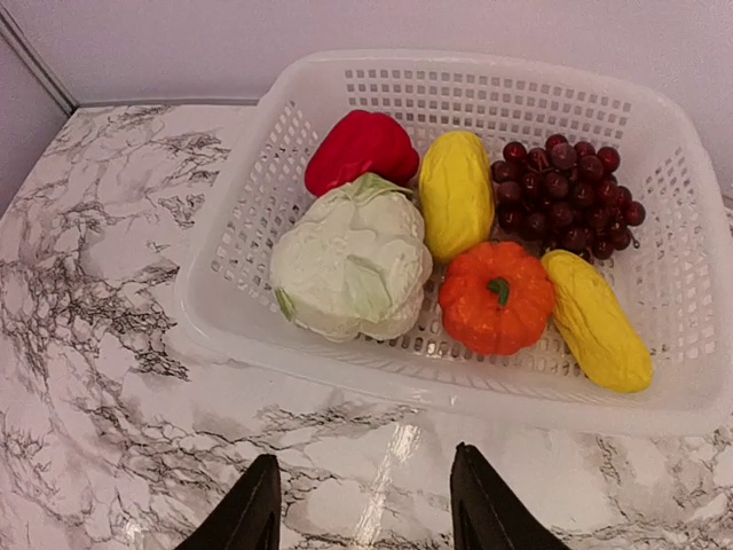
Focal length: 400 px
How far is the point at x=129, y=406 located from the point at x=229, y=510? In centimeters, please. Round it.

about 31 cm

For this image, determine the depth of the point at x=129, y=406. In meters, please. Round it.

about 0.31 m

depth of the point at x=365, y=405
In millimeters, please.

about 282 mm

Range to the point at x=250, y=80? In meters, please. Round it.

about 0.45 m

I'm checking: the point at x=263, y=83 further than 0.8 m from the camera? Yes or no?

no

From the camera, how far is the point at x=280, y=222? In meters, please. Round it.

about 0.32 m

